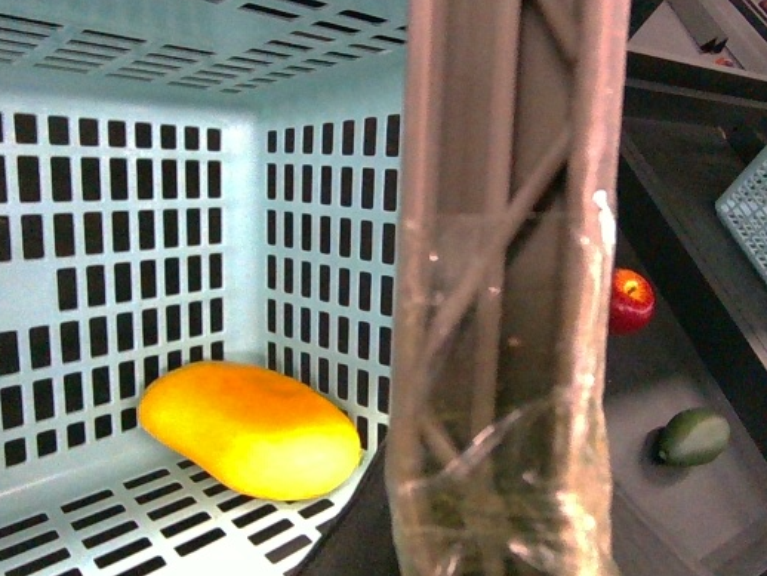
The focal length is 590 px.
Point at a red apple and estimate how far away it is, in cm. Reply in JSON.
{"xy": [631, 292], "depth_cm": 71.0}
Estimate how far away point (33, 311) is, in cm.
28.8
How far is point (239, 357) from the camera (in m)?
0.371
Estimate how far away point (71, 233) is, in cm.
29.5
